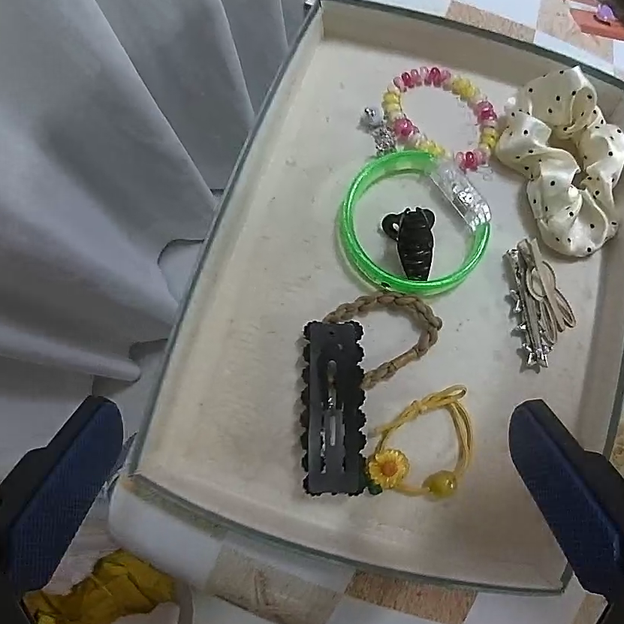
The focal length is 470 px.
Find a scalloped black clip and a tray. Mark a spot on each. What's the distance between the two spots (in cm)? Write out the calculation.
Scalloped black clip: at (335, 441), depth ≈ 20.1 cm
Tray: at (218, 450), depth ≈ 21.8 cm
Offset across the image ≈ 5.9 cm
Depth offset = 21.8 − 20.1 = 1.7 cm
Straight-line distance = √(offset across the image² + depth offset²) = √(5.9² + 1.7²) = 6.1 cm
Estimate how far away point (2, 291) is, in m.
0.410
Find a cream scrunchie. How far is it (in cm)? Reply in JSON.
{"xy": [577, 220], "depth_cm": 22.6}
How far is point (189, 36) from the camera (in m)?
0.498
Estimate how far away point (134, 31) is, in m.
0.435
